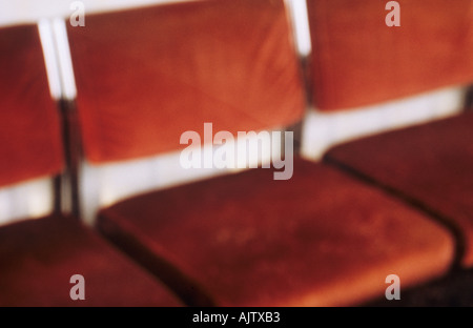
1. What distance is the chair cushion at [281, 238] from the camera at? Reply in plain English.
The camera is 1.65 m from the chair cushion at [281, 238].
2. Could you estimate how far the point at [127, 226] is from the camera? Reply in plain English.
Looks like 1.70 m.
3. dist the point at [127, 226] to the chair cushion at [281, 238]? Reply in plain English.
Best guess: 0.26 m.
